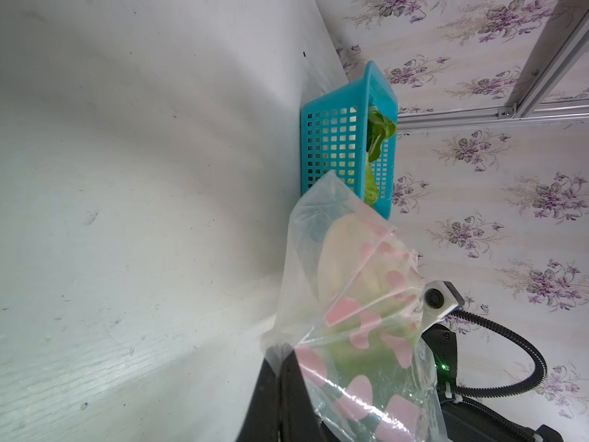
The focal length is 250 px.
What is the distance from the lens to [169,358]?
204 mm

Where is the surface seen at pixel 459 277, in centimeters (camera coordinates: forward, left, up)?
(76.4, -48.4, -15.7)

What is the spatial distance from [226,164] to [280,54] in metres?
0.170

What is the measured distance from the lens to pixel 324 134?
349mm

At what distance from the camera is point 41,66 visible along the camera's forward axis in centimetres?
11.5

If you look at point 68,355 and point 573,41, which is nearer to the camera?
point 68,355

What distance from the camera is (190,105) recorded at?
7.77 inches

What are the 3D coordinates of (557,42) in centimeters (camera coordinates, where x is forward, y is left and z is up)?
(49.5, -49.7, 31.8)

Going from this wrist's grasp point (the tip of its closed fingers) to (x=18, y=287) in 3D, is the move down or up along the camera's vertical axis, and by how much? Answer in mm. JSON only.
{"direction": "up", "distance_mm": 18}

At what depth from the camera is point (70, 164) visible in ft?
0.424

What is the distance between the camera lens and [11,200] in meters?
0.111

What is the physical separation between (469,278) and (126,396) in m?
0.857

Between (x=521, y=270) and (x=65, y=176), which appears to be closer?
(x=65, y=176)

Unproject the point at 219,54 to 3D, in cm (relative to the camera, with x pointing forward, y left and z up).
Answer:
(22.0, 6.9, 14.2)

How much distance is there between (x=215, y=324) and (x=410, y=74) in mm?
673

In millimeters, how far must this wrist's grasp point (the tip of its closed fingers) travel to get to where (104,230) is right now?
133

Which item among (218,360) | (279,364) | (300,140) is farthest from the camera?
(300,140)

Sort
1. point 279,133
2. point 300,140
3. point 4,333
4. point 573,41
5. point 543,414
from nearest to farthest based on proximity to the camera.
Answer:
point 4,333 < point 279,133 < point 300,140 < point 573,41 < point 543,414

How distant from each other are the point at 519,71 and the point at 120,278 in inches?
32.62

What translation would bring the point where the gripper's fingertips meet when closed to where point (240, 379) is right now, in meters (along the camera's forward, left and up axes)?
(0.206, 0.062, -0.131)

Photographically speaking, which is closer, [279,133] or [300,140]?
[279,133]

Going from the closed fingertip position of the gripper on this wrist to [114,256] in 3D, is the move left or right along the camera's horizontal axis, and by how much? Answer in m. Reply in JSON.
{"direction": "left", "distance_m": 0.112}

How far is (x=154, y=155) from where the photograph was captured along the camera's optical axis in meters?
0.173

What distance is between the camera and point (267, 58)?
0.288 m

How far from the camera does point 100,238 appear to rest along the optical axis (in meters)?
0.146

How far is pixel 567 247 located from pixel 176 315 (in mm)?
923

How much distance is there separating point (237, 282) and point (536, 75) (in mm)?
778
